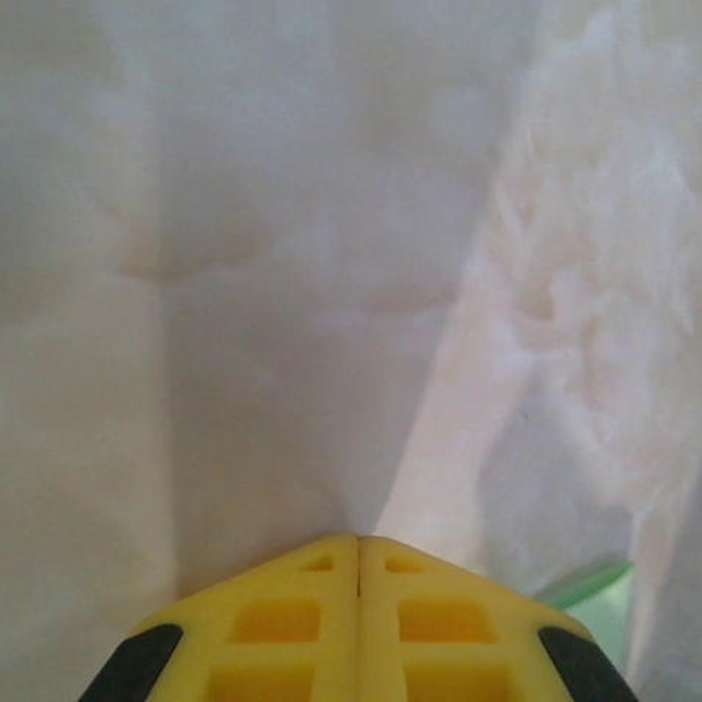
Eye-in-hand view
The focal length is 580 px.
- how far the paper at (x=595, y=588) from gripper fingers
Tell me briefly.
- Around 8.8 cm to the paper at (x=595, y=588).
